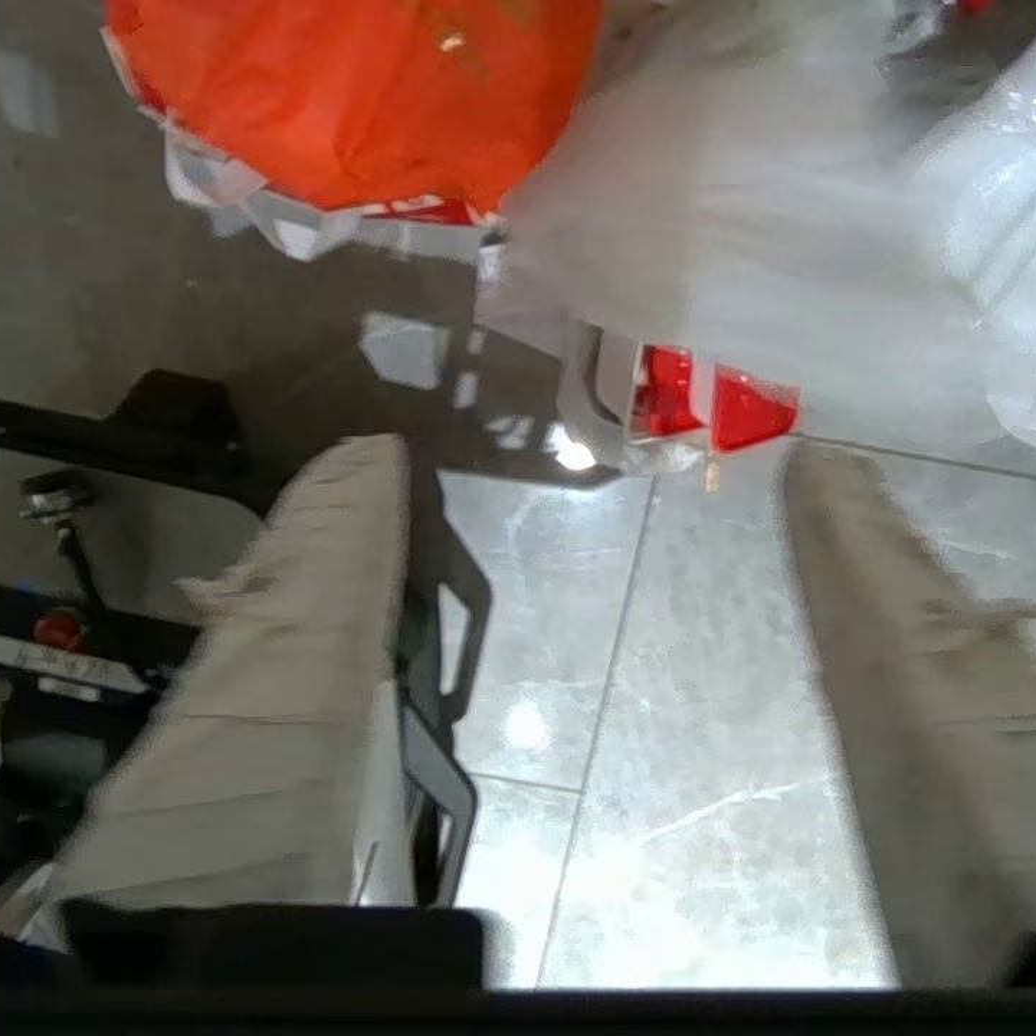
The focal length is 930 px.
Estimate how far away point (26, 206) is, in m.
0.771
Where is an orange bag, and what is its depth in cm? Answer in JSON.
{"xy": [374, 98], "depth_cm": 44.9}
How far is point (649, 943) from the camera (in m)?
0.992
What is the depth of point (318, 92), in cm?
44.4
